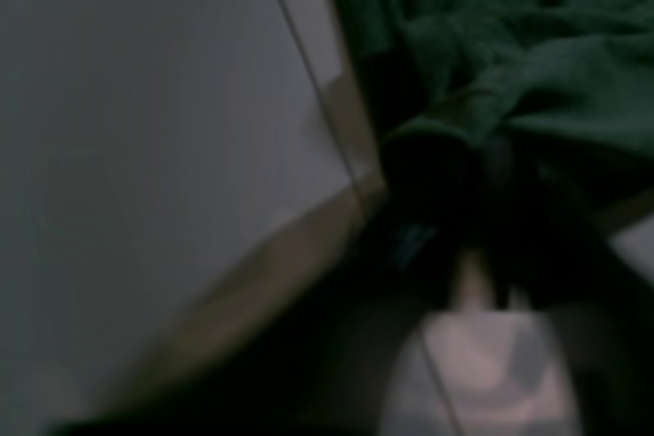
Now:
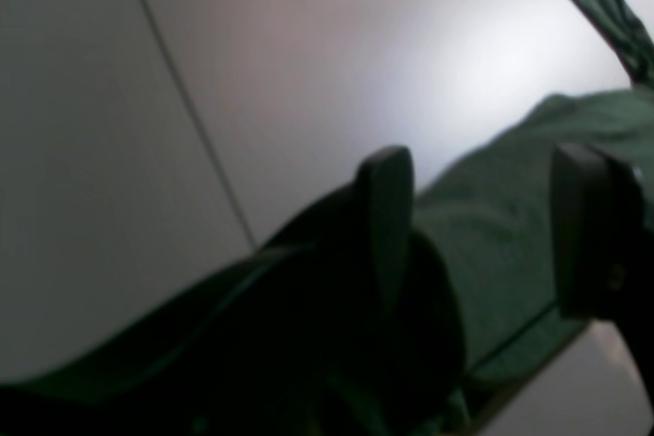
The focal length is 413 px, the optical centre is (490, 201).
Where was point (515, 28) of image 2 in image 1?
out of view
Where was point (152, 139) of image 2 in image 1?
out of view
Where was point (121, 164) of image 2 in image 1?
out of view
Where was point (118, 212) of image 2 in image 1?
out of view
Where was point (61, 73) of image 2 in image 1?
out of view
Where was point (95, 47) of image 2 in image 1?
out of view
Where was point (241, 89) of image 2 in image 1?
out of view
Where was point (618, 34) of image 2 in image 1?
out of view
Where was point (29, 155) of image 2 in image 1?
out of view
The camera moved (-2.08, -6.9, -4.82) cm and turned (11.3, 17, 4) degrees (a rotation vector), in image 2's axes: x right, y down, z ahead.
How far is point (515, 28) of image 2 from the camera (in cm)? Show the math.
Match in image 1: out of view, so can't triangulate
Depth by eye ~ 36.1 cm
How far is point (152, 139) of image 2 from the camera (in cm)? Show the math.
Match in image 1: out of view, so can't triangulate
Depth by eye ~ 16.4 cm
